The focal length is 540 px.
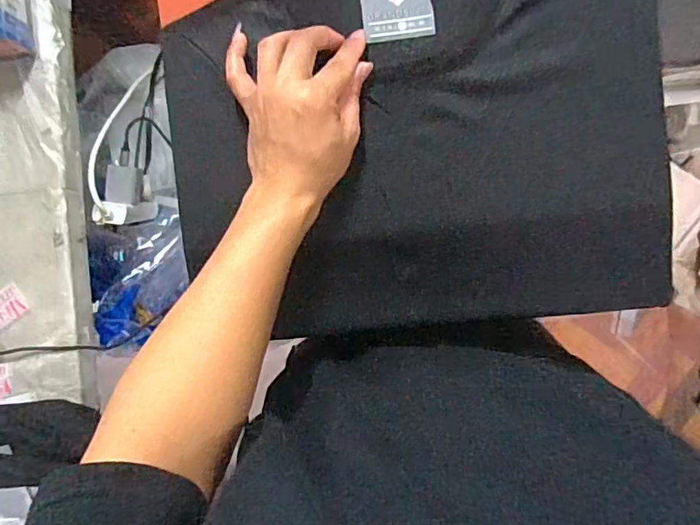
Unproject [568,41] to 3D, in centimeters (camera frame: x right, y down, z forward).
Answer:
(17.0, -17.3, 42.1)

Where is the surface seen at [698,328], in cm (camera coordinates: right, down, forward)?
(83.1, 15.5, 133.5)

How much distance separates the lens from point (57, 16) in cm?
59.8

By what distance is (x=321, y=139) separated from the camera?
1.269 feet

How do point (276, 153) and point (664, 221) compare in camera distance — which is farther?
point (664, 221)

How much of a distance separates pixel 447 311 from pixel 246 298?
0.576ft

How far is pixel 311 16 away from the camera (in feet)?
1.448

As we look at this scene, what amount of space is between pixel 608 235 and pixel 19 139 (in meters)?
0.614

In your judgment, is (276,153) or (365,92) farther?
(365,92)

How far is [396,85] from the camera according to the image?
17.01 inches

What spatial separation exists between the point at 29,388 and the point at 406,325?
0.450 meters

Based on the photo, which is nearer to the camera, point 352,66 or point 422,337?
point 352,66

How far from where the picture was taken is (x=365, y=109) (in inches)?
17.18

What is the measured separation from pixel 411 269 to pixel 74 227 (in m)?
0.402

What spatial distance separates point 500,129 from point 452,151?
0.042 m

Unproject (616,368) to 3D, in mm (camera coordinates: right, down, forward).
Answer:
(644, 254, 1354)

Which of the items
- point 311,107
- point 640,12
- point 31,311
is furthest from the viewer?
point 31,311

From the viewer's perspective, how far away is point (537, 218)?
454 mm

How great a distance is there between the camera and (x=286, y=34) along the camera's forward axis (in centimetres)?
40.0

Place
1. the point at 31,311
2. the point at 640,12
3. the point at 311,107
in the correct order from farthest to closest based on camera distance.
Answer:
the point at 31,311
the point at 640,12
the point at 311,107

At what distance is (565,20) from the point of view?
418 mm

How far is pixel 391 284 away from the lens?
0.450 m

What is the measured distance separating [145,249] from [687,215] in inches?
47.06
